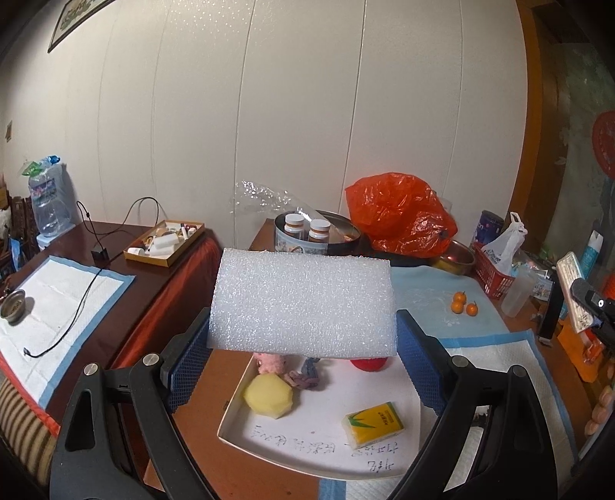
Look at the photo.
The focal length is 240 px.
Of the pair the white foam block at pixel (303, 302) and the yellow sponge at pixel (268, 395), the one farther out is the yellow sponge.
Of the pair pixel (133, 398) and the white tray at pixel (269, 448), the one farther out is the white tray at pixel (269, 448).
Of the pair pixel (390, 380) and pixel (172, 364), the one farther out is pixel (390, 380).
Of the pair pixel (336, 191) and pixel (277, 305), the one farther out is pixel (336, 191).
